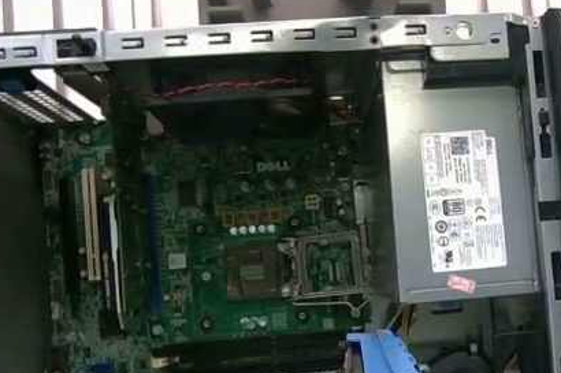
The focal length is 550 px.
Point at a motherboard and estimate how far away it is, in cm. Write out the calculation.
Position in the image: (208, 264)
Edge pixels: (51, 279), (364, 267)
Size in the image = sqrt((364 - 51)^2 + (279 - 267)^2) = 313 px
True size: about 24.4 cm
Distance = focal length * true size / size in the image = 550 * 24.4 / 313 = 42.9 cm
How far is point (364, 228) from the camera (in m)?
0.431
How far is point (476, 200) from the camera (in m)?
0.304
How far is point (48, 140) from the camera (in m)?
0.423
